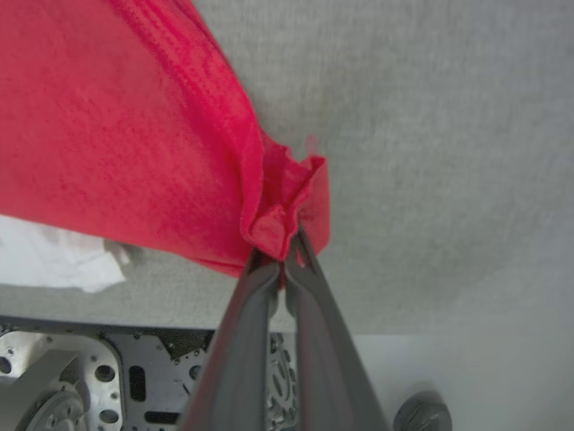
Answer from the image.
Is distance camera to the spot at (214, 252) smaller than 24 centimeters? yes
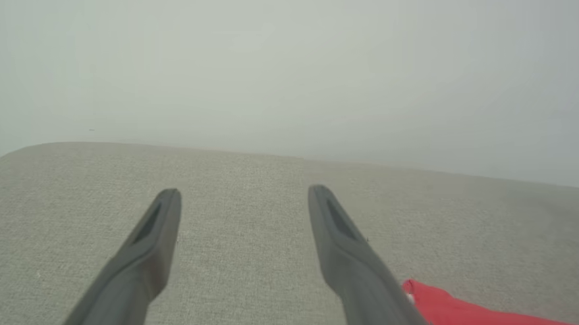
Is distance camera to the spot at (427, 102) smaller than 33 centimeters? no
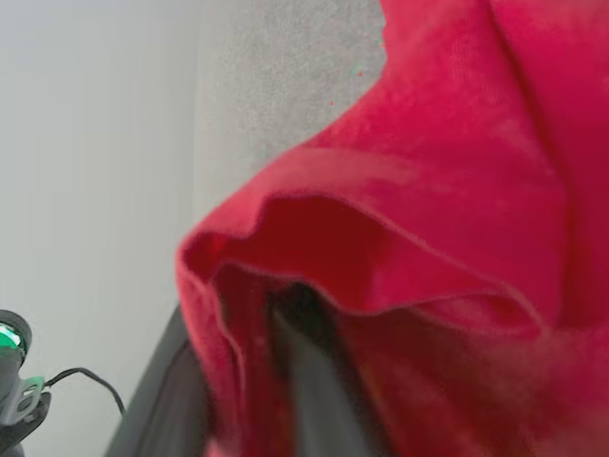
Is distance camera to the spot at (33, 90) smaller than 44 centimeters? no
